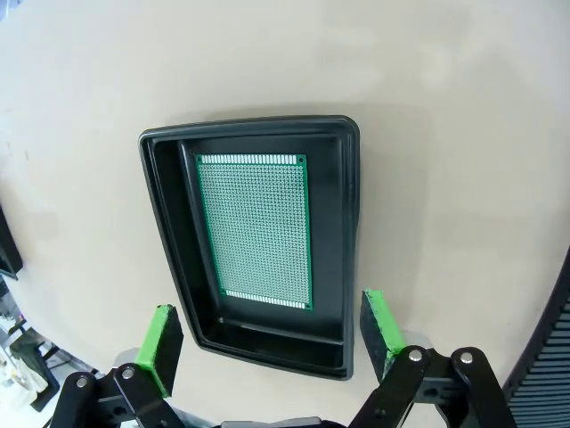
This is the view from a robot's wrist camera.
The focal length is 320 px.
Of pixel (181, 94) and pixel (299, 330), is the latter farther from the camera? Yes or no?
Yes.

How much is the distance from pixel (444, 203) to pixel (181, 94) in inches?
7.3 inches.

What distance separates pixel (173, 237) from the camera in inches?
8.7 inches.

